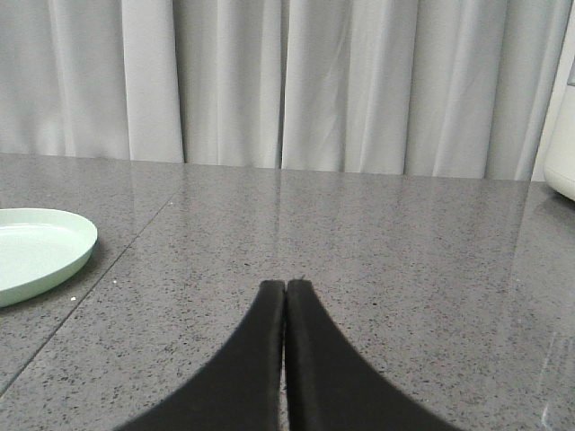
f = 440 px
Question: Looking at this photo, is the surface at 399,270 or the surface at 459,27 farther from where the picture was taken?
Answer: Of the two, the surface at 399,270 and the surface at 459,27, the farther is the surface at 459,27.

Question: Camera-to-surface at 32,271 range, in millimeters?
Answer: The camera is separated from the surface at 32,271 by 398 mm.

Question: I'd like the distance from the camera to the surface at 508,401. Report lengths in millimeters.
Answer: The photo places the surface at 508,401 at a depth of 280 mm.

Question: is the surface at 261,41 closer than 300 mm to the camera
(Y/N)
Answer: N

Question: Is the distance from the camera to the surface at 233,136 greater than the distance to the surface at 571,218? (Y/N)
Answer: Y

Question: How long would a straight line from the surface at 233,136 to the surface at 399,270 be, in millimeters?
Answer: The actual distance between the surface at 233,136 and the surface at 399,270 is close to 442 mm.

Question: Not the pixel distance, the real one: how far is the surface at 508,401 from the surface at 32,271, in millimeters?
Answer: The surface at 32,271 lies at a distance from the surface at 508,401 of about 388 mm.

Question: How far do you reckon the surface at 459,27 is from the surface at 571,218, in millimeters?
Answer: Taking depth into account, the surface at 459,27 and the surface at 571,218 are 342 mm apart.

